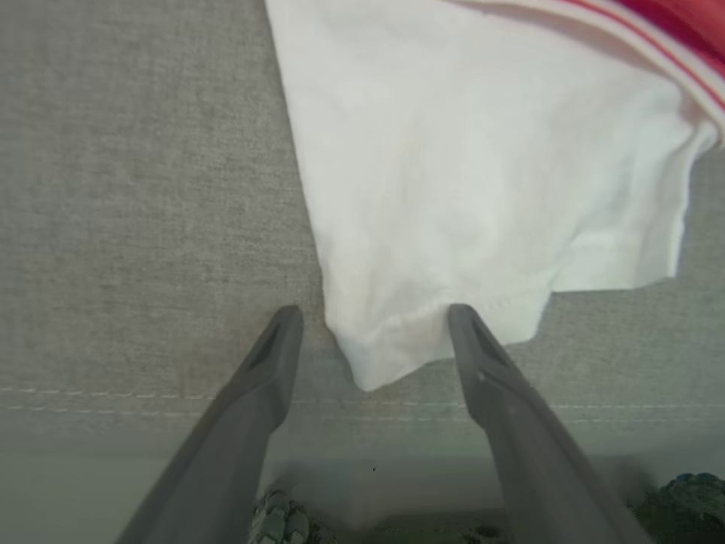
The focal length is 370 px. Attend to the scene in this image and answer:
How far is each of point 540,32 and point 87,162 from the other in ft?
0.407

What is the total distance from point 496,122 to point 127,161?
0.324 ft

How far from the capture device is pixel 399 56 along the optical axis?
10.3 cm

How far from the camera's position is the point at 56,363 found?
100 millimetres

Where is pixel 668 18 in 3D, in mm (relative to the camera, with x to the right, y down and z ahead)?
(88, -73, 100)

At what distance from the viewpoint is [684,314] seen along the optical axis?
120 millimetres

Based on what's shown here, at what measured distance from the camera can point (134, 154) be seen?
97 mm

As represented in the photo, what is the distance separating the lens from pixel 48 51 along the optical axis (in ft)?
0.314

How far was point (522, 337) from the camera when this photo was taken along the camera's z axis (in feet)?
0.365

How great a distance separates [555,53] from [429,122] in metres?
0.042

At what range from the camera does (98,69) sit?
0.097m

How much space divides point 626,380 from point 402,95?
12.0cm

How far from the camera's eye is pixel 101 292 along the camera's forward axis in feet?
0.321

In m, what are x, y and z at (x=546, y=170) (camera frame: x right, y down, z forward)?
(0.053, -0.029, 0.105)

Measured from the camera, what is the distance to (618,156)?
102mm

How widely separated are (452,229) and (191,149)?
0.235 feet

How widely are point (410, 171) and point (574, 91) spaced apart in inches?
2.16

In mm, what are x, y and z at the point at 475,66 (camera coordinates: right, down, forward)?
(32, -58, 104)
